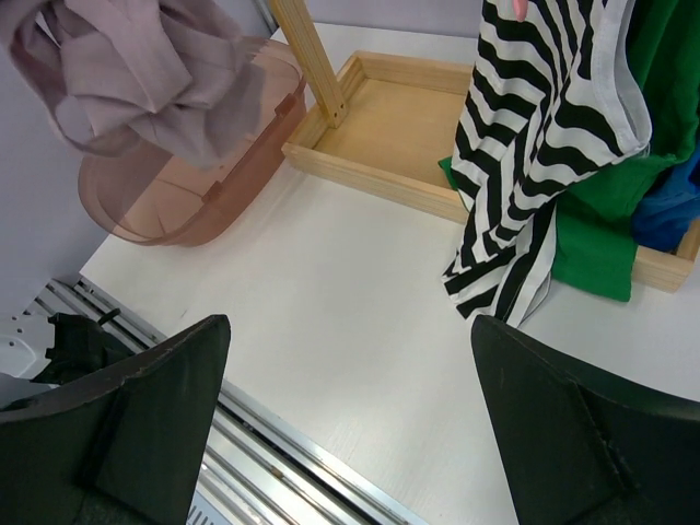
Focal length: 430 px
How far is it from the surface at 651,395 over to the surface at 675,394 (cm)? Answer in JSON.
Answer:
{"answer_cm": 45.2}
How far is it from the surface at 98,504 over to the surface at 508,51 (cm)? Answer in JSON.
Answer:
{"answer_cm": 52.5}
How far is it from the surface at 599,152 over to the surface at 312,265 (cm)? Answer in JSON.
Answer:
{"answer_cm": 41.2}
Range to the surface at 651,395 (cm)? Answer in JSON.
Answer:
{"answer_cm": 7.8}
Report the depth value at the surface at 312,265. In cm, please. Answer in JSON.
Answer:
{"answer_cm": 63.4}
